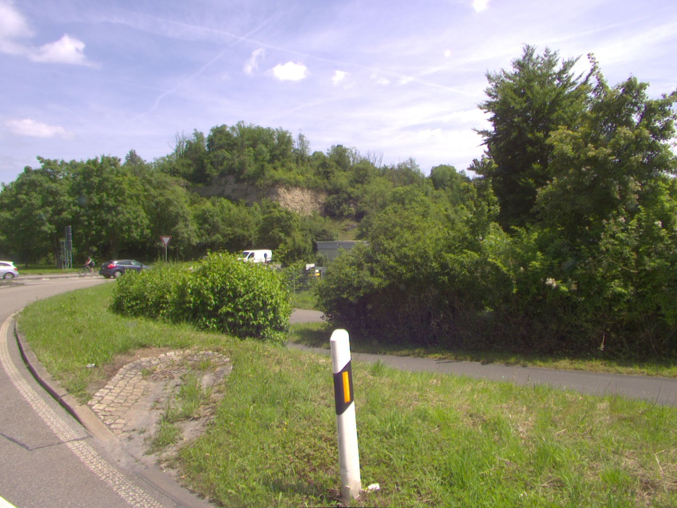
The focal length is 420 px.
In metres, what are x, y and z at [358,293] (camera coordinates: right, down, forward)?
(0.70, 1.35, 14.88)

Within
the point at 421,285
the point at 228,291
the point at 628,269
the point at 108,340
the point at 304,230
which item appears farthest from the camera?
the point at 304,230

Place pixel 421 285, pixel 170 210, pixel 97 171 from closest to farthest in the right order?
1. pixel 421 285
2. pixel 97 171
3. pixel 170 210

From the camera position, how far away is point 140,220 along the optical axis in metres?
49.8

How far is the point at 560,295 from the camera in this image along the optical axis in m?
10.6

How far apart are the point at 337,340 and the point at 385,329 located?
1.93 meters

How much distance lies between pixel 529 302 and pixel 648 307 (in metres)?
2.57

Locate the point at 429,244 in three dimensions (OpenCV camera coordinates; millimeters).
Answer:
(2847, -292, 12944)

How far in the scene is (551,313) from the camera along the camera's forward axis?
10749mm

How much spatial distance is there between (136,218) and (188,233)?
24.1 ft

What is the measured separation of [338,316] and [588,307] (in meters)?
8.33

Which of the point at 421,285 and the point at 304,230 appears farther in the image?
the point at 304,230

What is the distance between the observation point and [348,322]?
15.2 m

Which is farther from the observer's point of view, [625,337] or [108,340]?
[625,337]

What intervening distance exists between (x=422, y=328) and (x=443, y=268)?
196 centimetres

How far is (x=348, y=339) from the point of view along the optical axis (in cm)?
1499

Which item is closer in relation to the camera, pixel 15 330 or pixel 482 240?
pixel 15 330

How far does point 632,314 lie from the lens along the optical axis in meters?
9.58

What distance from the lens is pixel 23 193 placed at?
4666cm

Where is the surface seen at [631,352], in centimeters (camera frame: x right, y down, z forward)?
(661, 212, 929)

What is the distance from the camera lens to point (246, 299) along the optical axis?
7.91 meters

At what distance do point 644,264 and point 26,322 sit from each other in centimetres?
1394

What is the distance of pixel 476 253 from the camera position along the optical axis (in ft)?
41.8
